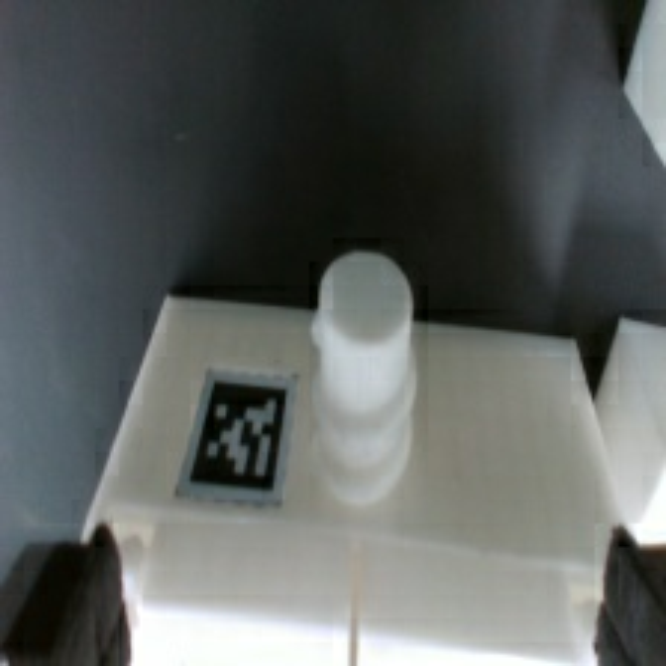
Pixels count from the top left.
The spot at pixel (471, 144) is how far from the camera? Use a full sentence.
From where the picture was taken, the spot at pixel (471, 144) is about 12.0cm away.

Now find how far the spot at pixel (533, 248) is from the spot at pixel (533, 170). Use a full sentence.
The spot at pixel (533, 248) lies at a distance from the spot at pixel (533, 170) of about 1.3cm.

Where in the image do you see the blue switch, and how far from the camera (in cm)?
I don't see any blue switch in this image.

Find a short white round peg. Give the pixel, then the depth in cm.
(364, 352), 9.7cm

